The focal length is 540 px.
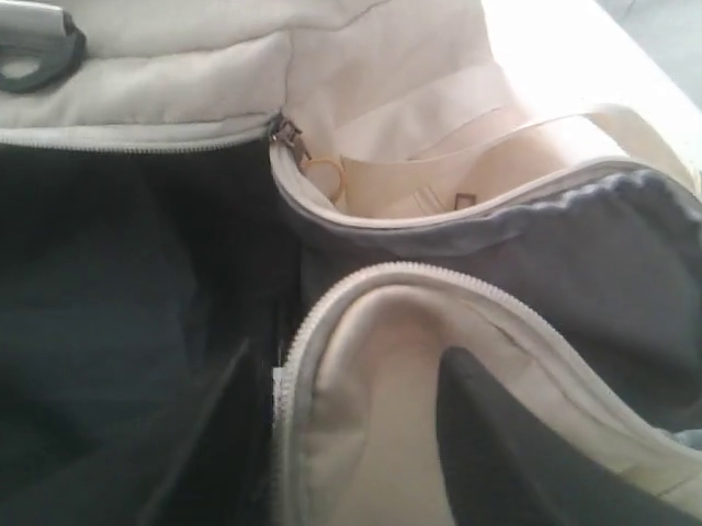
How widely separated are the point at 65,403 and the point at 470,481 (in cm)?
21.1

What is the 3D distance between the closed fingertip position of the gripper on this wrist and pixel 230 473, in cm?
3.0

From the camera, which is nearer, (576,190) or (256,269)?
(576,190)

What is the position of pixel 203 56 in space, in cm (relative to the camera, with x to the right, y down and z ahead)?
(-5.4, -6.7, 20.7)

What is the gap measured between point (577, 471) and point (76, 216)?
0.257m

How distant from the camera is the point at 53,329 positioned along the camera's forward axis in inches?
10.01

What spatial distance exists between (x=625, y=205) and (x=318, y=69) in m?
0.130

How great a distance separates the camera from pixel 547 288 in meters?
0.211

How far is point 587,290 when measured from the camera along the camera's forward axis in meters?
0.210

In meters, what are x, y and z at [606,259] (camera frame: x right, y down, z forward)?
(0.095, 0.008, 0.210)

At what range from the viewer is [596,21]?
40.6 centimetres

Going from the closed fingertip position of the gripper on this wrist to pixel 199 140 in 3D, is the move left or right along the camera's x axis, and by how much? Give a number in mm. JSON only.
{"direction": "left", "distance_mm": 56}

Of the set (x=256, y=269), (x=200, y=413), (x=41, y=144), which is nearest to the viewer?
(x=200, y=413)

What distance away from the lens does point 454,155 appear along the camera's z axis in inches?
12.08

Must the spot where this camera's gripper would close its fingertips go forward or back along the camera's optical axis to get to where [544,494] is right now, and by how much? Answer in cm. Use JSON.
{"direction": "back", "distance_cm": 5.0}

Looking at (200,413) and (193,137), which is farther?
(193,137)

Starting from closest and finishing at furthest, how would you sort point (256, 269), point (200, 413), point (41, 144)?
point (200, 413) < point (41, 144) < point (256, 269)

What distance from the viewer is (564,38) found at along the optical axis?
1.297 feet

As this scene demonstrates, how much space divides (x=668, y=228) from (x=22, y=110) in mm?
246

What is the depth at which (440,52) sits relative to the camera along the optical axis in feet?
1.055

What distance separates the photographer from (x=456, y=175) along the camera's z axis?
30.7cm

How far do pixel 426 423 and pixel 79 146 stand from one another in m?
0.154

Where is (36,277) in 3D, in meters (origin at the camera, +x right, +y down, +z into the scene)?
(-0.146, 0.018, 0.262)

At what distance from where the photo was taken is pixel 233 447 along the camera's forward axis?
10.2cm

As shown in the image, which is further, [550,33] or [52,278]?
[550,33]

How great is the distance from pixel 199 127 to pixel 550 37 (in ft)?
0.947

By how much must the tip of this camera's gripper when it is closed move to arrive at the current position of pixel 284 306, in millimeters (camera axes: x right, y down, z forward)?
(-33, 3, 167)
